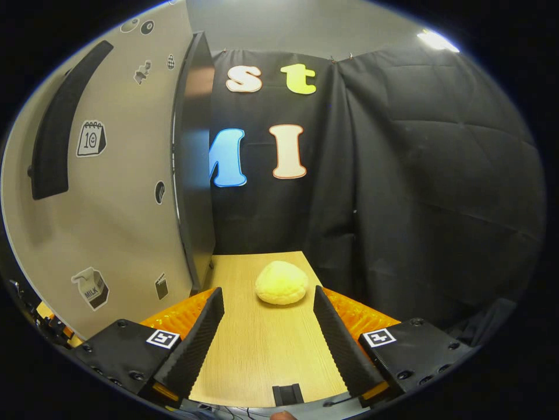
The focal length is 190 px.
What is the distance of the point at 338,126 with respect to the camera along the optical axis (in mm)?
781

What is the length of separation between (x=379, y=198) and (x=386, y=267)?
0.339m

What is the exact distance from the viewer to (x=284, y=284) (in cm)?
47.8

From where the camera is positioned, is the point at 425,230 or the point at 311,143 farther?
the point at 311,143

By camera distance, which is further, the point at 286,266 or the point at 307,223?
the point at 307,223

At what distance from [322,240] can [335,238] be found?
0.215 ft

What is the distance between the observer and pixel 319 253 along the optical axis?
0.871 metres

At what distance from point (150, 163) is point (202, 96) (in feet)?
1.167

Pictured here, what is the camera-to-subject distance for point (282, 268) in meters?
0.525

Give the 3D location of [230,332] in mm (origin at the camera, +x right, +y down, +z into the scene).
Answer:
(-115, 345, 352)

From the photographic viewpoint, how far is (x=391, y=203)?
66.1 centimetres

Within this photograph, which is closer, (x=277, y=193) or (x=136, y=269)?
(x=136, y=269)

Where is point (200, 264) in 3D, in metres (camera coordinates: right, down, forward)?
(-0.199, 0.156, 0.415)

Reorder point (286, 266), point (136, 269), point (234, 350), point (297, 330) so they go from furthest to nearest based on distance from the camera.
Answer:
point (286, 266), point (297, 330), point (234, 350), point (136, 269)

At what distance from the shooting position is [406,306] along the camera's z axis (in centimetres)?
55.5

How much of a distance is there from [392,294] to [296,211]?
0.631m

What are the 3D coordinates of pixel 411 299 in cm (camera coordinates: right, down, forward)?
(57.5, 42.1, 54.2)

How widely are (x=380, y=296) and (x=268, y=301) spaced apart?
1.804 ft

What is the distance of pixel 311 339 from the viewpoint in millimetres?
337

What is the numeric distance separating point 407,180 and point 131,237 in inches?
32.37

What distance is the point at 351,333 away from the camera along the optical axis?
7.2 centimetres

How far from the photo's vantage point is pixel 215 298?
12.1cm

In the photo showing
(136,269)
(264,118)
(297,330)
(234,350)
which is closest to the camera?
(136,269)
